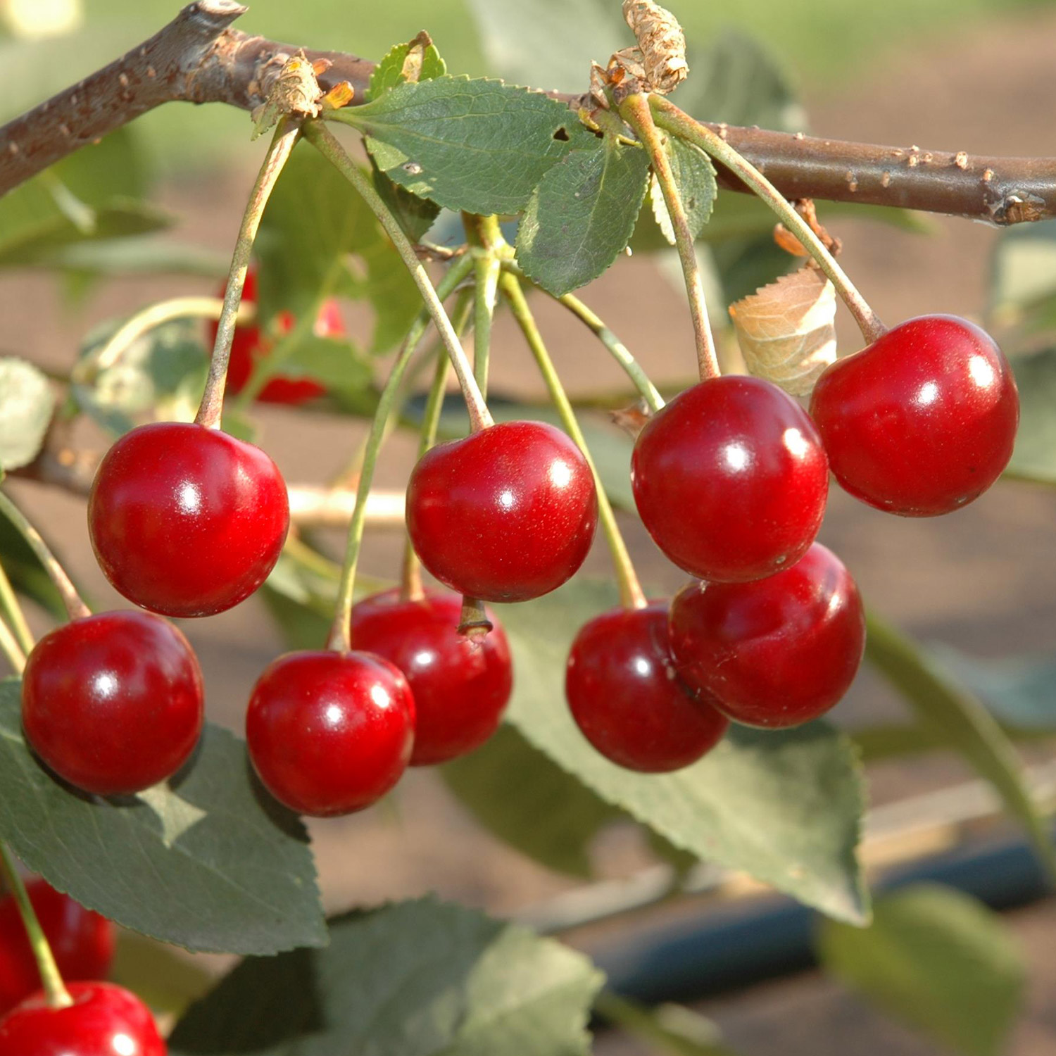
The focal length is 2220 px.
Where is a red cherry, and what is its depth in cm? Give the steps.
Location: (920, 417)
Edge pixels: (833, 472), (1007, 360)
Span in pixels = sqrt((1007 - 833)**2 + (472 - 360)**2) = 207 px
Physical span ~ 2.0 cm
Distance = focal length * physical span / span in pixels = 2220 * 2.0 / 207 = 21.4 cm
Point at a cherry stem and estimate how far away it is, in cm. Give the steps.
Location: (374, 447)
Edge pixels: (327, 643), (456, 260)
Span in pixels = sqrt((456 - 327)**2 + (643 - 260)**2) = 404 px
Physical span ~ 4.3 cm
Distance = focal length * physical span / span in pixels = 2220 * 4.3 / 404 = 23.6 cm
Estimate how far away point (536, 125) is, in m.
0.224
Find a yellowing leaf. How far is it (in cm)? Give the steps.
Location: (789, 329)
Edge pixels: (778, 384), (800, 268)
Span in pixels = sqrt((800 - 778)**2 + (384 - 268)**2) = 118 px
Physical span ~ 1.2 cm
Distance = focal length * physical span / span in pixels = 2220 * 1.2 / 118 = 22.6 cm
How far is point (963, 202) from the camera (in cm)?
22.2
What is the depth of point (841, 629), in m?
0.235
